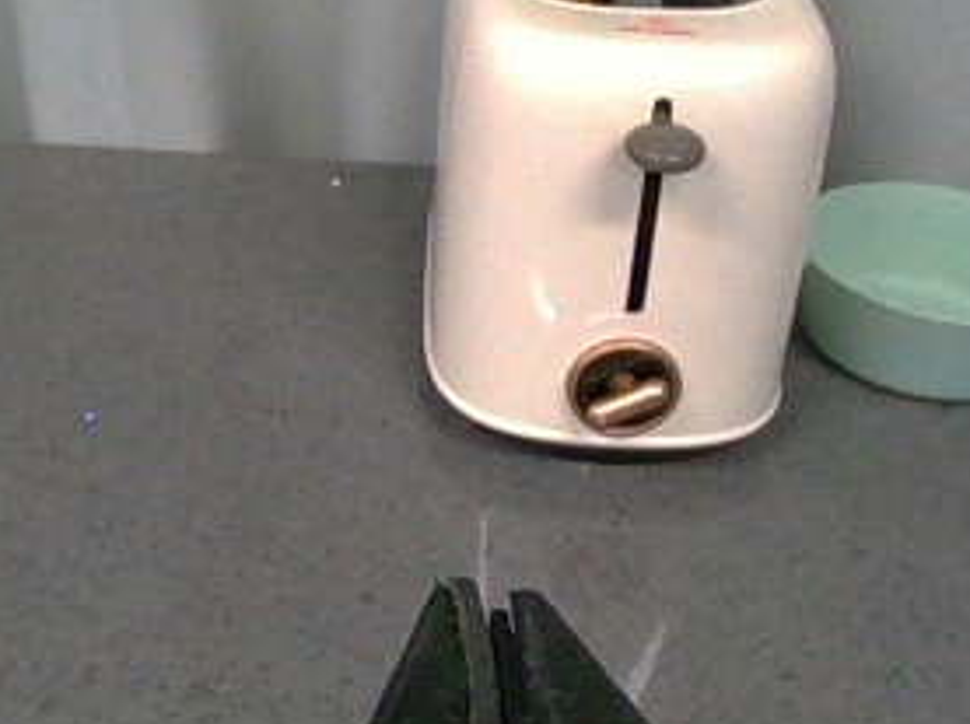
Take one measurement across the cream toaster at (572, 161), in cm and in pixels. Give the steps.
Actual size ~ 12.8 cm
Endpoints: (439, 150), (819, 182)
Size in pixels = sqrt((819 - 439)**2 + (182 - 150)**2) = 381 px
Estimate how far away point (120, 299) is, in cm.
62.5
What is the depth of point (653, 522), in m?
0.494
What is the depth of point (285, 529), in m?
0.486
